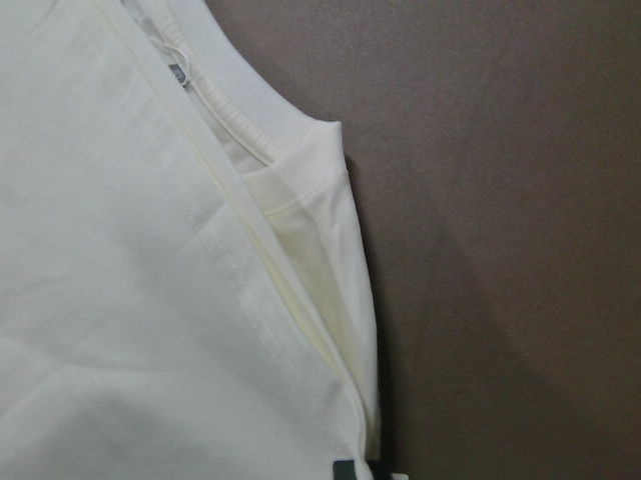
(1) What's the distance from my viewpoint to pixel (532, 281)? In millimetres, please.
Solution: Approximately 179 millimetres
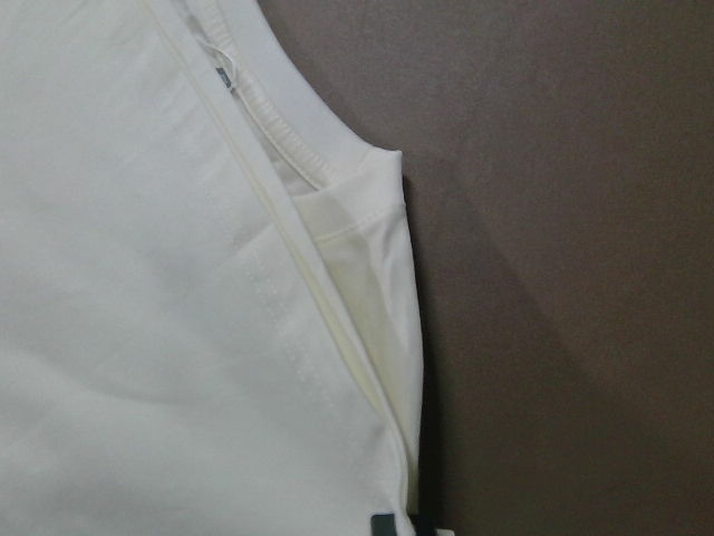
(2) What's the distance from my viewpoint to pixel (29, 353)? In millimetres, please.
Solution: Approximately 242 millimetres
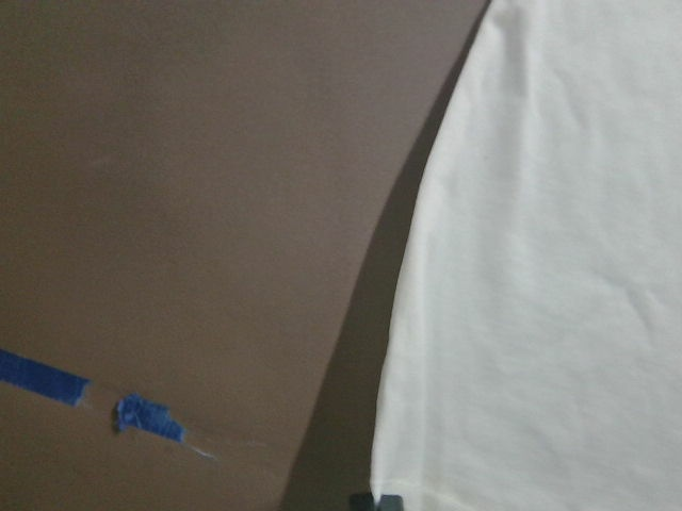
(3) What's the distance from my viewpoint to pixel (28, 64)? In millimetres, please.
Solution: Approximately 173 millimetres
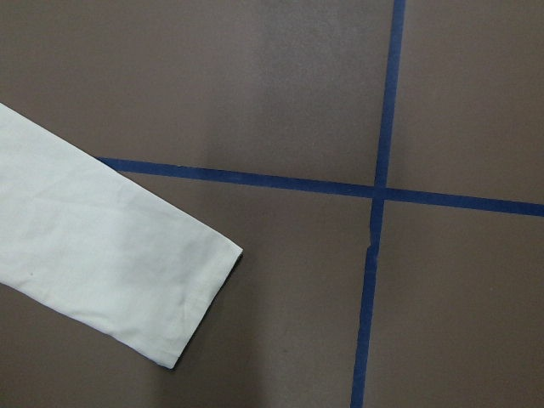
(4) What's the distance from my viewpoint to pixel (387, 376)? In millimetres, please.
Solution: Approximately 328 millimetres
